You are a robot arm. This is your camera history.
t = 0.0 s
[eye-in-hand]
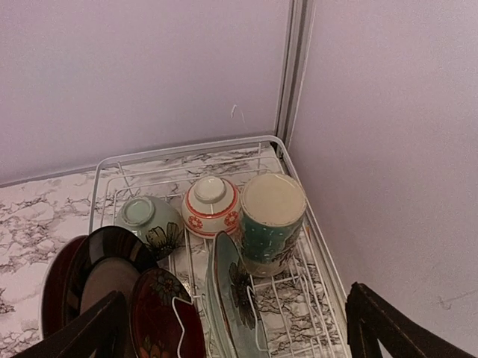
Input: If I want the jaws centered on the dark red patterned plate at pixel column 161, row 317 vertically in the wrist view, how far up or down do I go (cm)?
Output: down 15.7 centimeters
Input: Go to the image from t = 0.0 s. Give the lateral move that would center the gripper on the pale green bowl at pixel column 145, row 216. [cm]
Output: left 12.6 centimeters
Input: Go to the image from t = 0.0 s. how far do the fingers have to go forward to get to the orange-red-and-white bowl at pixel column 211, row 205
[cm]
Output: 26.5 centimeters
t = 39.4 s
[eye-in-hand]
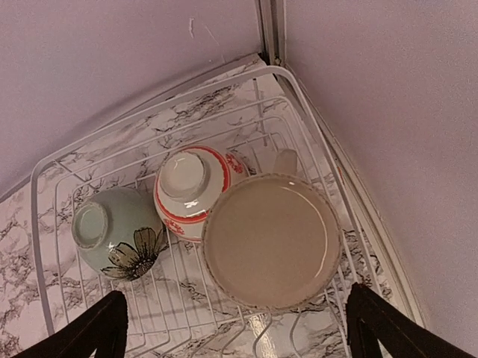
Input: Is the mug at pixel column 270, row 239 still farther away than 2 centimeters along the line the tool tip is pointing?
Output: yes
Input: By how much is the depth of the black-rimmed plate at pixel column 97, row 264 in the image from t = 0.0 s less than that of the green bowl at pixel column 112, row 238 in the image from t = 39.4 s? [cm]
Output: 4.0 centimeters
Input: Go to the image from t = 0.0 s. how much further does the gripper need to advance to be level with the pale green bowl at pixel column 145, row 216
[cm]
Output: 23.7 centimeters
